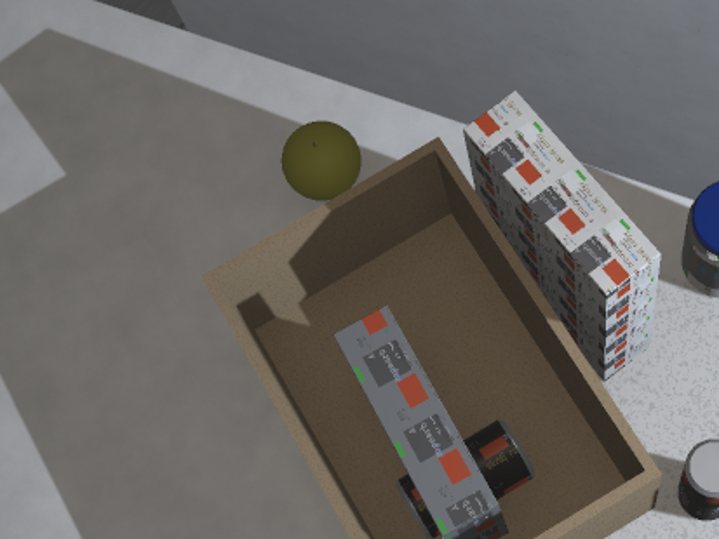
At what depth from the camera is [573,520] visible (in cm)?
126.5

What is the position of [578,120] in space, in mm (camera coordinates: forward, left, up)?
(2169, -323, 219)

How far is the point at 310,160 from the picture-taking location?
59.85 inches

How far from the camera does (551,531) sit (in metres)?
1.265

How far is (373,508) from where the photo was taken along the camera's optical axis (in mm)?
1464

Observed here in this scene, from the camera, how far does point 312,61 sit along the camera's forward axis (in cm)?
238.9

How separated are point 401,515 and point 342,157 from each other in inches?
14.56

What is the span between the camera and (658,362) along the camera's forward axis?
1.471 meters

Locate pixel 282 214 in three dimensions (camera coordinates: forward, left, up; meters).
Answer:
(1.588, 0.082, 0.059)

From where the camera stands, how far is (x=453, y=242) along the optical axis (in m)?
1.542

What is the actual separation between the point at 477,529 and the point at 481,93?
3.344 feet

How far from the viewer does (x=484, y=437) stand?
1410 millimetres

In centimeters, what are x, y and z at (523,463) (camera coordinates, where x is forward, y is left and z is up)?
(139.7, -15.5, -18.4)

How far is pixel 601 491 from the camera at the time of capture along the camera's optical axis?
1.436 m
